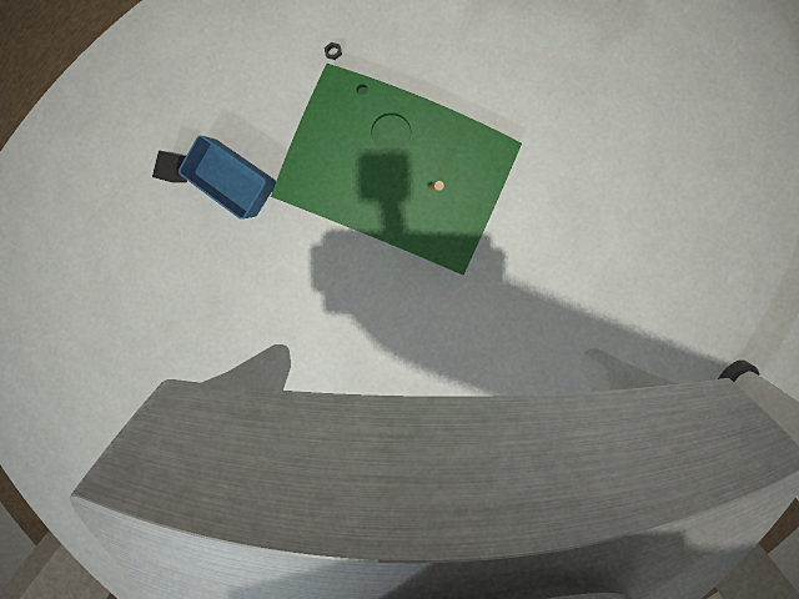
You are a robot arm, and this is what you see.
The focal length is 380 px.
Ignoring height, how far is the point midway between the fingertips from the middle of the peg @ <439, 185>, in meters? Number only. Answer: 0.059
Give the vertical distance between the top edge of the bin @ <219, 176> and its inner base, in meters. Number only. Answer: 0.025
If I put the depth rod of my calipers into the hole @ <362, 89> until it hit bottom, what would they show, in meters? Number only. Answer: 0.009
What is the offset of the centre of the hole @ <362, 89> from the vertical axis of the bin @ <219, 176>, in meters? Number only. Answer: 0.127
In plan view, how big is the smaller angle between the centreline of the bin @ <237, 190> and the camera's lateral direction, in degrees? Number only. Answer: 36
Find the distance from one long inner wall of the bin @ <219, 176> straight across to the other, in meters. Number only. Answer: 0.034
